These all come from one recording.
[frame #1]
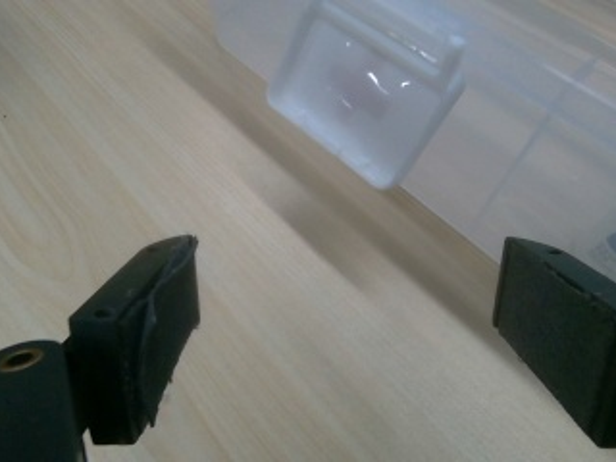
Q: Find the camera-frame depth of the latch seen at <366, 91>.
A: ~6.1 inches
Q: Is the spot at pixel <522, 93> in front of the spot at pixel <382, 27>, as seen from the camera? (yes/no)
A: No
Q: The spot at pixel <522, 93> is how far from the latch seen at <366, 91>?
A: ~2.6 inches
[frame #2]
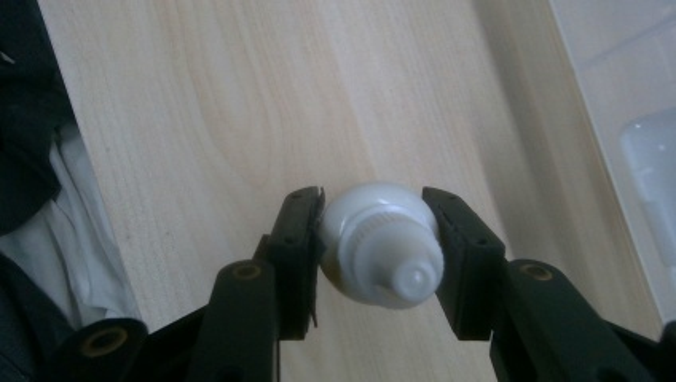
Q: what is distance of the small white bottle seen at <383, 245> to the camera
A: ~2.8 inches
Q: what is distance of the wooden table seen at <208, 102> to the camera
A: ~5.6 inches
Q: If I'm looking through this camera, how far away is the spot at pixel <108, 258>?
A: ~8.0 inches
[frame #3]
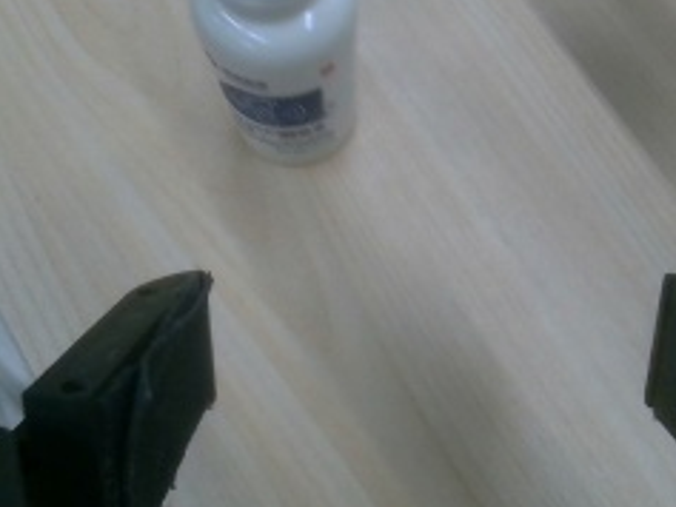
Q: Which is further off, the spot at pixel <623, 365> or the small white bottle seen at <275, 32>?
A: The spot at pixel <623, 365>
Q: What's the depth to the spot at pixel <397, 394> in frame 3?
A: ~5.7 inches
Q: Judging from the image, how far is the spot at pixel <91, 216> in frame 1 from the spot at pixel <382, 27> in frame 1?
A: ~6.4 inches
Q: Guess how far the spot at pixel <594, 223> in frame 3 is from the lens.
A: ~6.0 inches
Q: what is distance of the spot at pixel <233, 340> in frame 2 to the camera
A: ~2.1 inches
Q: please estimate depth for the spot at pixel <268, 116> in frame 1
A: ~9.4 inches
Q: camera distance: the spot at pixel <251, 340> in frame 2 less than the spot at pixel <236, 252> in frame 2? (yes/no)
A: Yes
